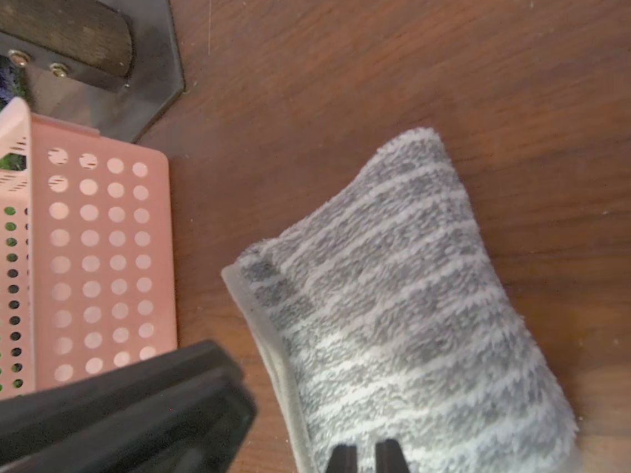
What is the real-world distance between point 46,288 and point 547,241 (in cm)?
25.4

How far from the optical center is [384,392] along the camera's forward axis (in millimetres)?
135

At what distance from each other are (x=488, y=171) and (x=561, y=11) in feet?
0.178

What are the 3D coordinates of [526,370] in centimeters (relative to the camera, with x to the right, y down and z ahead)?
(6.6, 3.9, 10.9)

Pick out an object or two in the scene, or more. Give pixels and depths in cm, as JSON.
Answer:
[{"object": "pink basket", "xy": [94, 261], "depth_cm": 24.3}, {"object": "dishcloth", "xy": [410, 330], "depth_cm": 12.7}]

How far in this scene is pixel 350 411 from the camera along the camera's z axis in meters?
0.148

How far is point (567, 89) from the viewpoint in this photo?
12.2cm

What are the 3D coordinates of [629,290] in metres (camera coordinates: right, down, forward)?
(0.102, 0.016, 0.112)

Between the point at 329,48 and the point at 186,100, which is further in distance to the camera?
the point at 186,100

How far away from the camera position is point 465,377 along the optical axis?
11.5cm

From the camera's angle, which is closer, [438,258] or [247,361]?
[438,258]

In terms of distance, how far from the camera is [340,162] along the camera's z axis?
184 millimetres

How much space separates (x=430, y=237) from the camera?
124 millimetres

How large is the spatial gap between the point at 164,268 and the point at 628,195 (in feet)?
0.872

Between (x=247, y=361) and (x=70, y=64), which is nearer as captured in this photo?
(x=247, y=361)

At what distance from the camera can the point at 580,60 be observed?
0.120m

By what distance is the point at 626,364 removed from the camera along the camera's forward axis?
112 millimetres

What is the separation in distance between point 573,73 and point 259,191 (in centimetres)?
15.8
